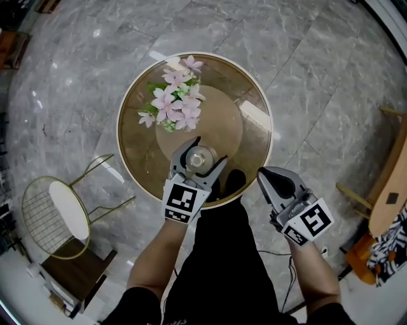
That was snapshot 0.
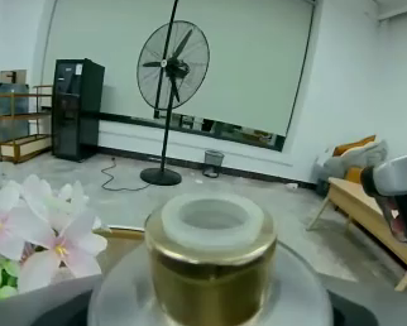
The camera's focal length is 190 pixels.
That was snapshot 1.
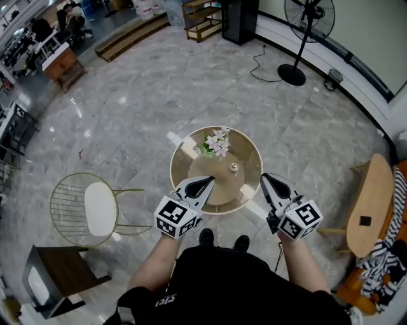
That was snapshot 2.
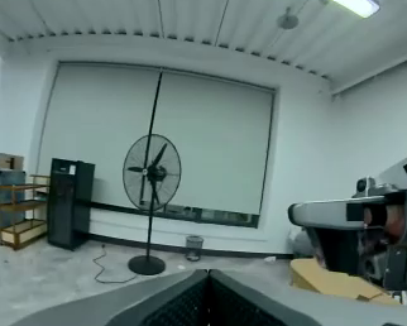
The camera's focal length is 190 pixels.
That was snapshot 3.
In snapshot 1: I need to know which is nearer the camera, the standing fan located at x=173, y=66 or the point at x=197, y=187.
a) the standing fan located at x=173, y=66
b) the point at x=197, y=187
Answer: a)
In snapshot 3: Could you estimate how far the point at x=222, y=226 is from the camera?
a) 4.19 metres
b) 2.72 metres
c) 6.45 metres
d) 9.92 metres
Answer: b)
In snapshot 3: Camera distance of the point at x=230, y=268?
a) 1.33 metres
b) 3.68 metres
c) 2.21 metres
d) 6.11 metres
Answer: c)
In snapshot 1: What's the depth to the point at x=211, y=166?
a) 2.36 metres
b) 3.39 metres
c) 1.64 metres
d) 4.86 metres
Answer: a)
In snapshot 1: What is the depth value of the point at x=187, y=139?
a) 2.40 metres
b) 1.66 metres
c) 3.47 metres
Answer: a)
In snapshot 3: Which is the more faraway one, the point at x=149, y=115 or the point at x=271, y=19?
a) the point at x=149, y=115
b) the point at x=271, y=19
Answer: a)
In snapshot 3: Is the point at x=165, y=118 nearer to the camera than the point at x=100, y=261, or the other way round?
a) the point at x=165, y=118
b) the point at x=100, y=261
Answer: b)
